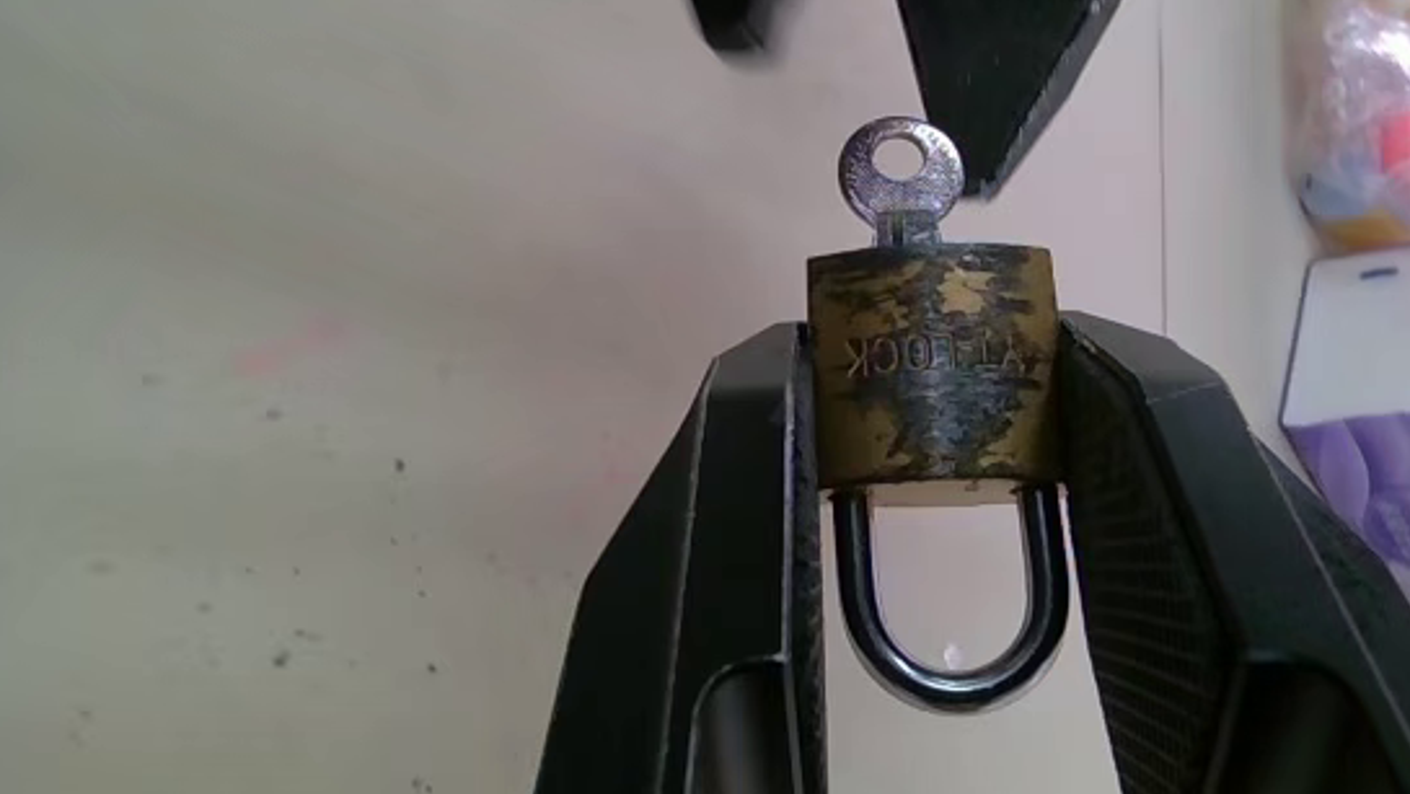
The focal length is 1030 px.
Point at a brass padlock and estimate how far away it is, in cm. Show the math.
Location: (935, 334)
Endpoints: (925, 124), (947, 710)
Apparent size = √((947 - 925)² + (710 - 124)²) = 586 px
True size ≈ 5.6 cm
Distance from the camera = focal length × true size / apparent size = 1030 × 5.6 / 586 = 9.8 cm
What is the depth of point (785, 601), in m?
0.062
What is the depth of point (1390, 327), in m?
0.379
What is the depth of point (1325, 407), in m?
0.367
